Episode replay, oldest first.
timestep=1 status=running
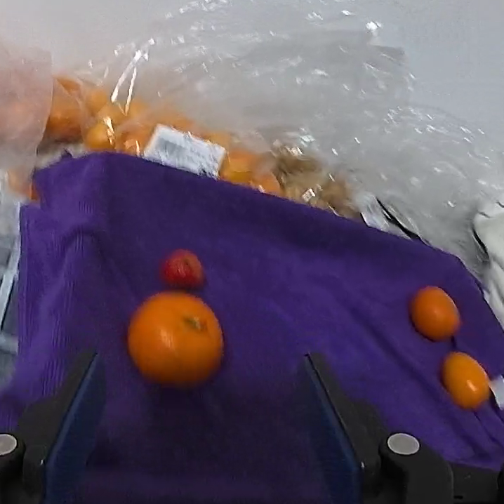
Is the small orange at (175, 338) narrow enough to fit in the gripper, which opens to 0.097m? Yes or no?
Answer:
Yes
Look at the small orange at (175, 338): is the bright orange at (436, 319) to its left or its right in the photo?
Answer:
right
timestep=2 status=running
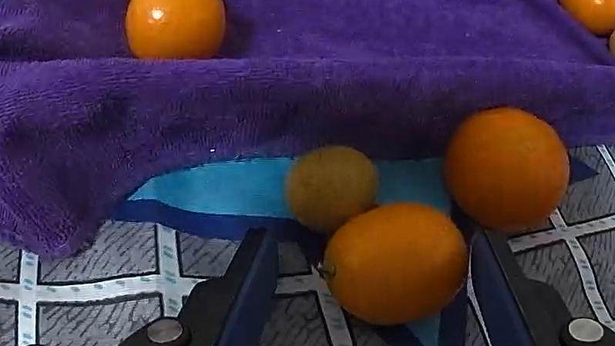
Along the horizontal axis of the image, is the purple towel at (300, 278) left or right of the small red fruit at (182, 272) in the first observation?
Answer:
right
